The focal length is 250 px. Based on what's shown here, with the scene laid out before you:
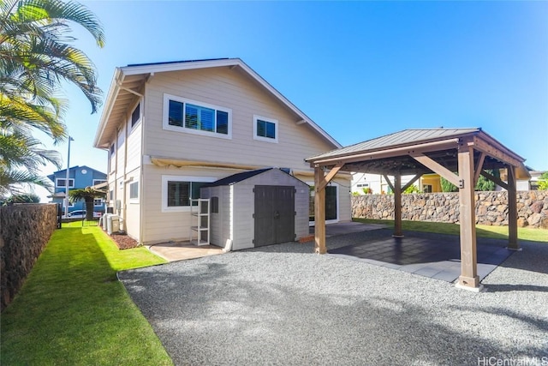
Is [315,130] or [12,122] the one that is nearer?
[12,122]

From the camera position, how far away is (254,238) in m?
8.20

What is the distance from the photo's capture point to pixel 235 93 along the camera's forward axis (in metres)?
11.0

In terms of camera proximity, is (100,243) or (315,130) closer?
(100,243)

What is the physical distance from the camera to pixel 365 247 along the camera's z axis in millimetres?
8086

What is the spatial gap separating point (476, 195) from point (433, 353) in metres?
15.2

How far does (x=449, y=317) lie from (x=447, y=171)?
8.88 feet

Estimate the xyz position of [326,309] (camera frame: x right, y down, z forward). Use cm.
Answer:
(78, 187, 369)

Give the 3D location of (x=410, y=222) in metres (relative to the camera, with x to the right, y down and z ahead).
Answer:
(8.51, 2.45, 15.44)

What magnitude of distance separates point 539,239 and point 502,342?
31.8 ft

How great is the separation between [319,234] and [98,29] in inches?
286

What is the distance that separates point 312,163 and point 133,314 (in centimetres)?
576

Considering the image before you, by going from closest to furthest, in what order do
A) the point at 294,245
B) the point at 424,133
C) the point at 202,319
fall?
1. the point at 202,319
2. the point at 424,133
3. the point at 294,245

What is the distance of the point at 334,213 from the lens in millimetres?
14641

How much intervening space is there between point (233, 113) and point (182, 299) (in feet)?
27.5

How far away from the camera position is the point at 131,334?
9.84 ft

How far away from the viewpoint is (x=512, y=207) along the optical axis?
7609mm

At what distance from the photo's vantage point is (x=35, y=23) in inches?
189

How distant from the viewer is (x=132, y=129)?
407 inches

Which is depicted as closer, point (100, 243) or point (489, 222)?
point (100, 243)

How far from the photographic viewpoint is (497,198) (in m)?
13.5

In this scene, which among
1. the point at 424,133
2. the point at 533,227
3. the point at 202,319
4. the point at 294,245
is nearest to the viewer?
the point at 202,319

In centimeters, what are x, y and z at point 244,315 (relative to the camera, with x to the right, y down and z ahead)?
(-42, 187, 351)
